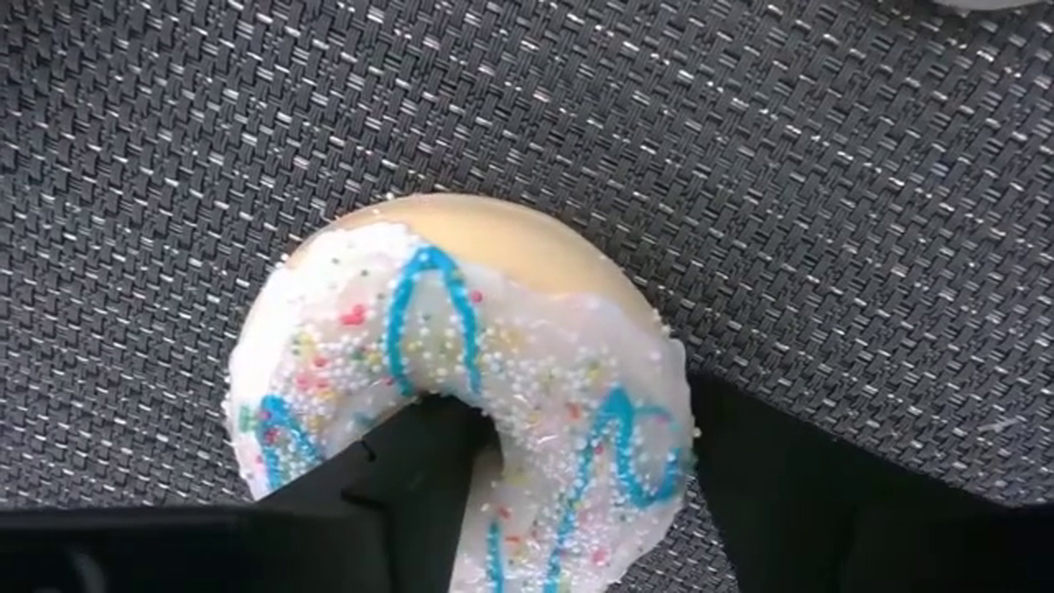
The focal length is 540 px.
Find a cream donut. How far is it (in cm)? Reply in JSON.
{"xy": [447, 313], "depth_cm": 8.2}
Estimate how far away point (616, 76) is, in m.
0.090
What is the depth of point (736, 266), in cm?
10.0
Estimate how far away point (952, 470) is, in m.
0.111
